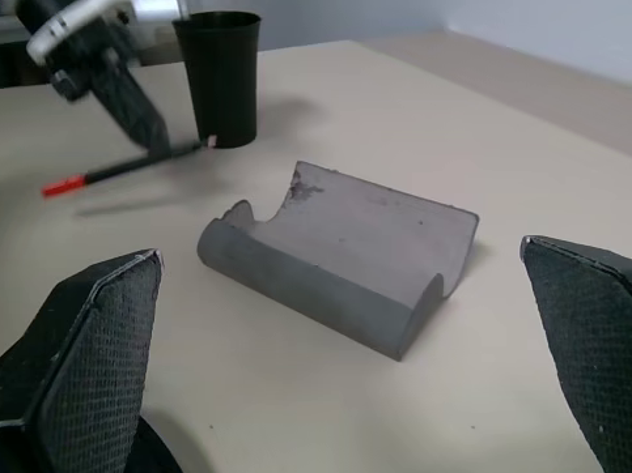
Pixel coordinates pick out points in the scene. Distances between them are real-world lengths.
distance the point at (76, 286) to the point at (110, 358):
0.012 metres
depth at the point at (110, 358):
0.073 metres
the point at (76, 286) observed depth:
0.073 metres
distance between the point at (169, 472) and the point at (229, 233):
0.148 metres
